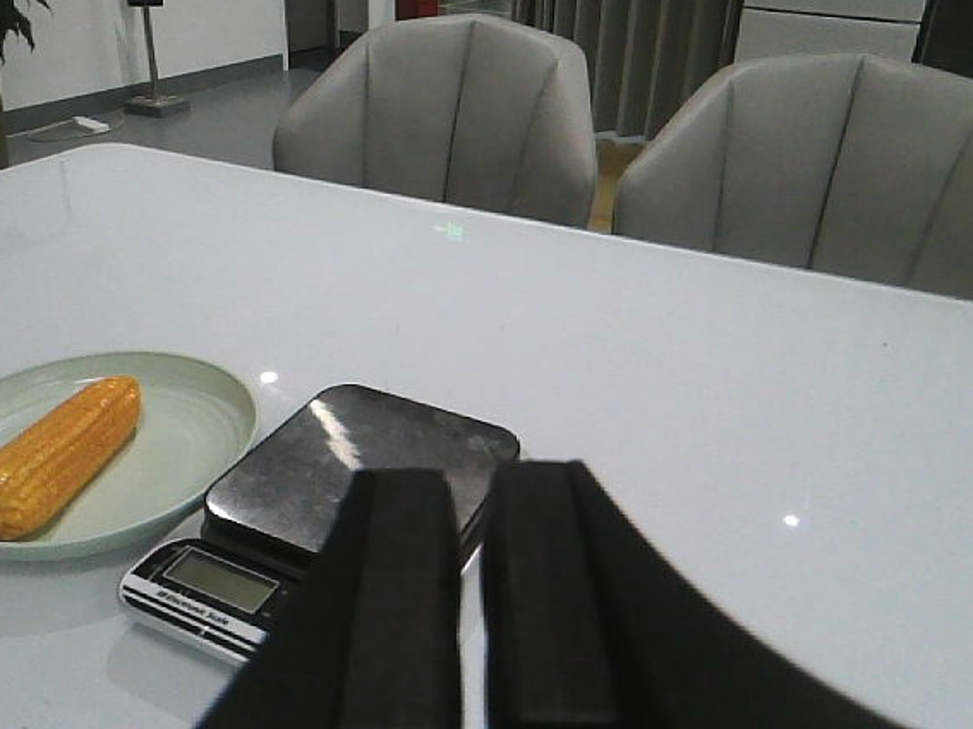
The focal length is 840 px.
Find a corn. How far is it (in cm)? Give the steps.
Position in the image: (35, 475)
Edge pixels: (29, 428), (86, 485)
Size in the image = √((86 - 29)² + (485 - 428)²) = 81 px
Real size ≈ 4.5 cm
Depth = focal length × real size / size in the image = 840 × 4.5 / 81 = 46.7 cm
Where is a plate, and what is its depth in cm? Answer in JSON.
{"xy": [199, 415], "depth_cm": 56.1}
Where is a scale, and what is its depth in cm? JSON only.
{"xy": [213, 590], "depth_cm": 40.3}
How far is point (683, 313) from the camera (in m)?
0.747
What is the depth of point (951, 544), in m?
0.483
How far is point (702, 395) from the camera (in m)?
0.622
